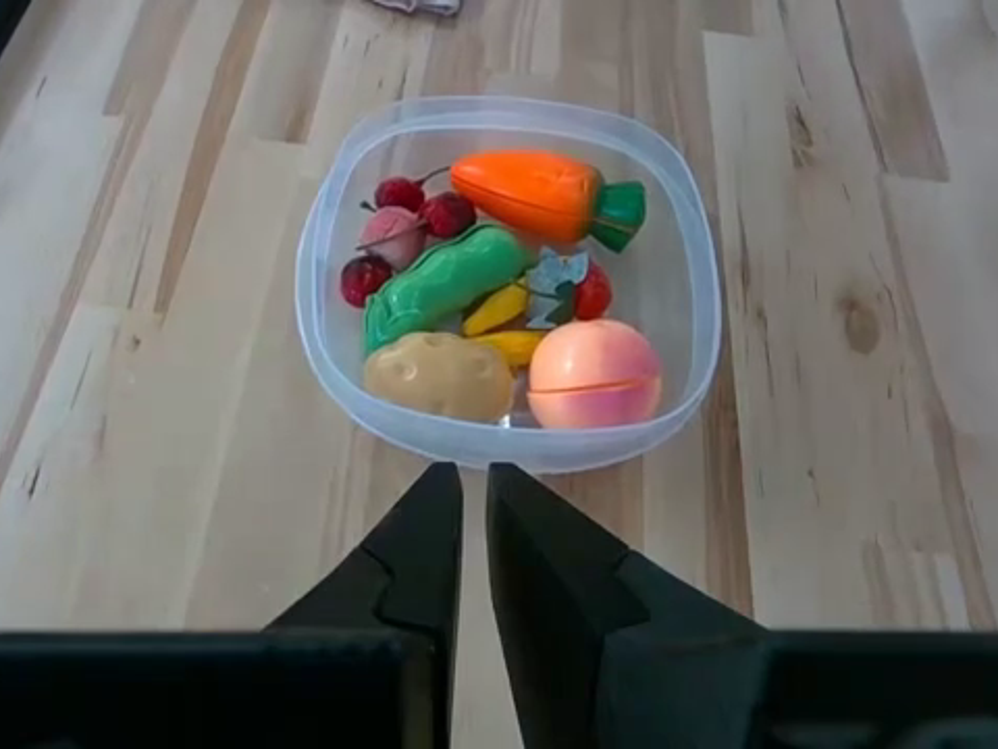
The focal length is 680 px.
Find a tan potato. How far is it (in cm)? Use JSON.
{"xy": [439, 375], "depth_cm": 27.2}
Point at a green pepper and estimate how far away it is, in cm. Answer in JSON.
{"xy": [439, 288], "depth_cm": 29.0}
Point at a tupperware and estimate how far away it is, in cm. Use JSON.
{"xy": [508, 271], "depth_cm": 29.9}
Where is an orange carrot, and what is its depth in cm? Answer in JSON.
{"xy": [533, 194], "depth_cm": 30.5}
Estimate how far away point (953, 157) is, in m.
0.38
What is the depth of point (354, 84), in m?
0.39
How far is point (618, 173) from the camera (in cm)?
36.5
